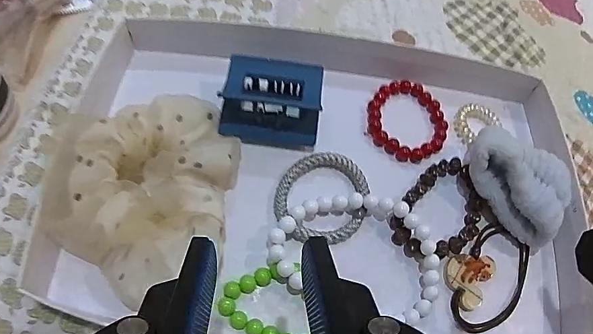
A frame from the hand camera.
**Please say whether the blue clip is narrow enough for gripper fingers that open to 150 millimetres. Reply YES or NO.**
YES

**In relation to the white tray at pixel (516,102), is the blue clip right or left in the image?**
left

**Toward the white tray at pixel (516,102), does the blue-grey scrunchie at pixel (522,189) need to move up or down in the image?**
up

**To get the blue-grey scrunchie at pixel (522,189) over to the cream scrunchie at pixel (140,182), would it have to go right or left in the image?**
left

**Which direction in the image, down or up, should the white tray at pixel (516,102) be moved toward the cream scrunchie at pixel (140,182)?**
down

